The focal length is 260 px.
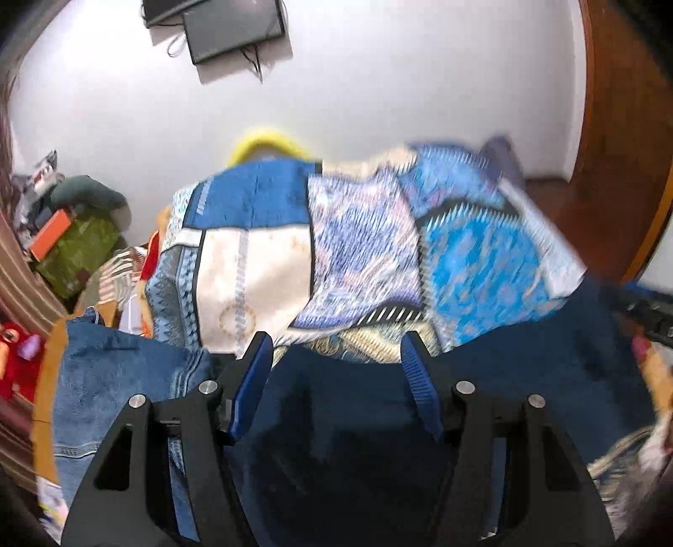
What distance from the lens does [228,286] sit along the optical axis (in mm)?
323

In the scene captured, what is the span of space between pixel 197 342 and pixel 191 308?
1.94 inches

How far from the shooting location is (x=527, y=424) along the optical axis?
0.050 metres

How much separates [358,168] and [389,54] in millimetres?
790

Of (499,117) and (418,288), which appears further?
(499,117)

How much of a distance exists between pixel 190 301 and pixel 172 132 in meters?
1.031

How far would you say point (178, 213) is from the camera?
0.352 m

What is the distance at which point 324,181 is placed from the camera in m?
0.446

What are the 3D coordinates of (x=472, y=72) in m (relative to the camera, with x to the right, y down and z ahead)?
(0.654, -0.964, 0.827)

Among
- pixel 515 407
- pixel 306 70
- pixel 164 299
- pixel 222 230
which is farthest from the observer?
pixel 306 70

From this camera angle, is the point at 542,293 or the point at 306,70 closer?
the point at 542,293

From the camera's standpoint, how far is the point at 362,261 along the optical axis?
35.7 cm

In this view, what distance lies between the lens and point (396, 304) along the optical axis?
272 mm

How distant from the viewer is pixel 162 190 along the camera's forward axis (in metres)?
1.043

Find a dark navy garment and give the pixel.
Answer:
(358, 420)

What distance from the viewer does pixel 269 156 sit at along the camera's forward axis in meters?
1.040

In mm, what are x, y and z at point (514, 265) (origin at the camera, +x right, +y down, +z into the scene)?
(256, -9, 307)

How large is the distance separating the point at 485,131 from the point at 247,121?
1.197 meters
